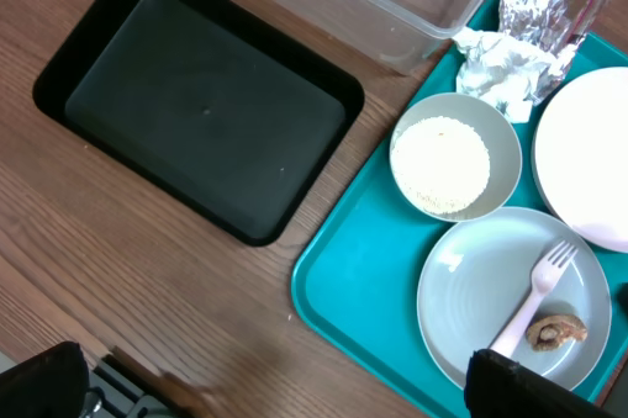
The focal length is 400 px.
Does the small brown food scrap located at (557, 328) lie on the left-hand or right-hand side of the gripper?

right

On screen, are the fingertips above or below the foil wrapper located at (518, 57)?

below

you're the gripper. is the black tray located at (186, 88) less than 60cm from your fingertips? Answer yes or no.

yes

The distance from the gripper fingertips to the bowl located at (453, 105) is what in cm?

roughly 36.1cm

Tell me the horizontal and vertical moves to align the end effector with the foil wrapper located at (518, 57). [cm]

22.6cm right, then 4.8cm up

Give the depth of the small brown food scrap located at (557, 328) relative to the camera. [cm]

roughly 37.4cm

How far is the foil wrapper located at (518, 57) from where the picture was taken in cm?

roughly 37.3cm

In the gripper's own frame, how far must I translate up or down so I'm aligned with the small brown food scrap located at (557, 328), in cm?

18.2cm down

